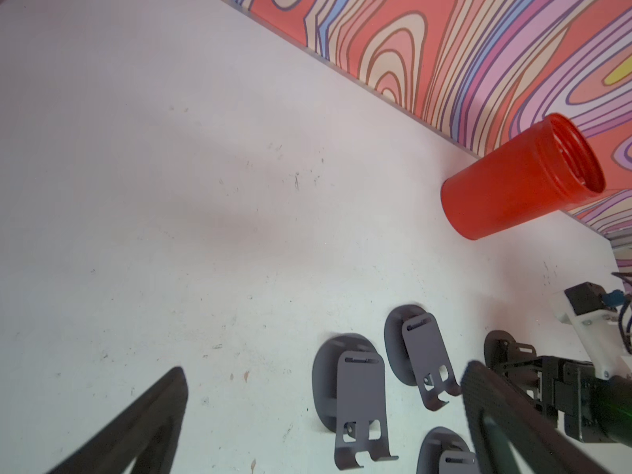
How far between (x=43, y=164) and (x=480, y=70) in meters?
0.563

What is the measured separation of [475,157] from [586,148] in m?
0.187

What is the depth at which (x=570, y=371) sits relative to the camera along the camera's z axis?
27.8cm

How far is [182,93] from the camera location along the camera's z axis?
0.291 m

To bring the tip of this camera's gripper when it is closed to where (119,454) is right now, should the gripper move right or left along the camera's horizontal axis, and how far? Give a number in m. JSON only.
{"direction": "left", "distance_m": 0.046}

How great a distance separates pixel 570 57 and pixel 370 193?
35.4cm

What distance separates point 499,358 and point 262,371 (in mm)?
330

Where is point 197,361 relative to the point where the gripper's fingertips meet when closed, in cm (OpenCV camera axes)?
(-9.9, 4.8, 12.7)

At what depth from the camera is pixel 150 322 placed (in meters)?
0.217

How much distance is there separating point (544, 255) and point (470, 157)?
226mm

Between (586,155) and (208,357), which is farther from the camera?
(586,155)

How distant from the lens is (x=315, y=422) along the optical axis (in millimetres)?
247

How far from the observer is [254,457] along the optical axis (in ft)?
0.720

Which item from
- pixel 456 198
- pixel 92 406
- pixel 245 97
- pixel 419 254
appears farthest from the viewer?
pixel 456 198

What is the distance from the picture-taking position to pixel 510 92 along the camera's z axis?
44.0cm

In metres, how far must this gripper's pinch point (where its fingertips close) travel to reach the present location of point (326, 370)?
0.182

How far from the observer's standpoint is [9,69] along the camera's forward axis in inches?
9.00

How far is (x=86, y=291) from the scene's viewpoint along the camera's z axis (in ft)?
0.675

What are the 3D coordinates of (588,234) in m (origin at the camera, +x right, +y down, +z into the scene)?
(0.632, -0.005, 0.616)

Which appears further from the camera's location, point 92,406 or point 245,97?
point 245,97

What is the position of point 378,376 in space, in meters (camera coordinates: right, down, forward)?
(0.062, 0.129, 0.264)

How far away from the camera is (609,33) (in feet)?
1.169

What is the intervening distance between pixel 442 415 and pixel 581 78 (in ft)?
1.664

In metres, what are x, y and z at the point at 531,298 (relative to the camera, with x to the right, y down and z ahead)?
(0.361, 0.097, 0.446)

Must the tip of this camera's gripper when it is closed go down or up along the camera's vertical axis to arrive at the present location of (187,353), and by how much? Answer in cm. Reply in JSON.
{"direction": "down", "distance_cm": 4.1}

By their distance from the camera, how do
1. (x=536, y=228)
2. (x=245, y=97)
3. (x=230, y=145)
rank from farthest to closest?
(x=536, y=228), (x=245, y=97), (x=230, y=145)

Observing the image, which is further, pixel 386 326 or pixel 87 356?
pixel 386 326
